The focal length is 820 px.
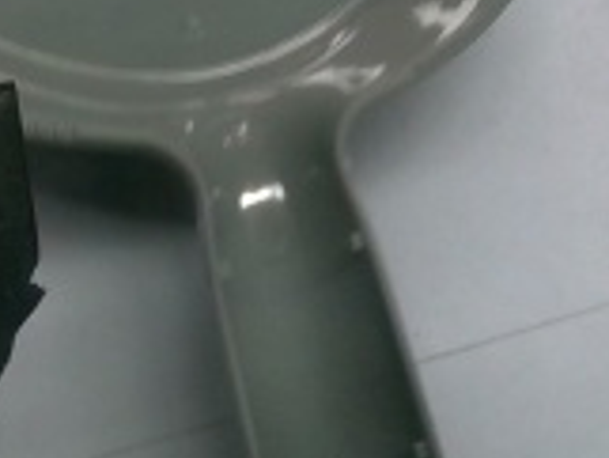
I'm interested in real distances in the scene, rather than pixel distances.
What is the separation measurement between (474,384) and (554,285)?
29 mm

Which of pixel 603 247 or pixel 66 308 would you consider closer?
pixel 66 308

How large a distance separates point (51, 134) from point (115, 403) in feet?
0.169

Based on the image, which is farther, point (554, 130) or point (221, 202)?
point (554, 130)

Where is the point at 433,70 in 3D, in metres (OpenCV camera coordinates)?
(0.027, -0.034, 0.175)

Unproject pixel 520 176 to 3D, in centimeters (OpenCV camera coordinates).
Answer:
(4.8, -1.2, 18.2)

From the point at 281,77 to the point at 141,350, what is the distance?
0.206 feet

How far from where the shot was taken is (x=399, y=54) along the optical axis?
17.5 centimetres

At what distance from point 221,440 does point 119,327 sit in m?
0.029

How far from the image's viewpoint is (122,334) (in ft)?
0.512

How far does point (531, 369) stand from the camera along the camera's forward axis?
0.173m

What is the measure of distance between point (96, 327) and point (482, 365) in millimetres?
78

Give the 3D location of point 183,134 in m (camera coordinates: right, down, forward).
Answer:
(-0.024, -0.019, 0.161)

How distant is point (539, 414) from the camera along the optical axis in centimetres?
17.1

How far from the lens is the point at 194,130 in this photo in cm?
16.2

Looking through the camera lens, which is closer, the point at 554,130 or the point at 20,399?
the point at 20,399

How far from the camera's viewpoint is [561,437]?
171 millimetres

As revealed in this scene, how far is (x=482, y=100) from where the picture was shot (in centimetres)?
18.4

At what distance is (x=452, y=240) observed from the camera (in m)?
0.175

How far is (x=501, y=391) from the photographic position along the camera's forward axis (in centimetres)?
17.0

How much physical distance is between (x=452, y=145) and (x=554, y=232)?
0.097 ft
